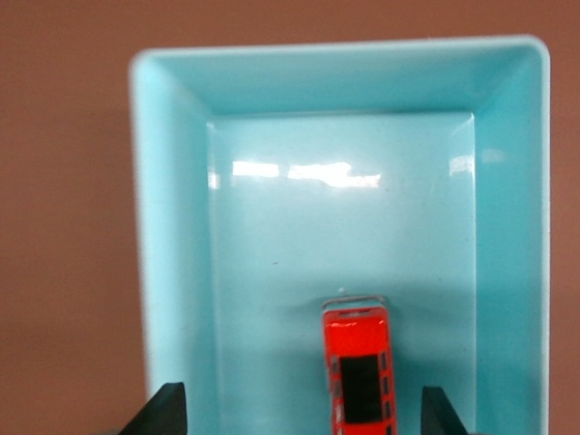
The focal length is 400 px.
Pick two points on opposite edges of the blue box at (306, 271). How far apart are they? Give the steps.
Physical size: about 24.4 cm
Endpoints: (142, 278), (548, 263)
Size in the image = sqrt((548 - 142)^2 + (278 - 263)^2) = 406 px
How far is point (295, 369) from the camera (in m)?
0.339
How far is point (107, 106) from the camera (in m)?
0.331
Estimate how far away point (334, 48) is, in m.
0.225
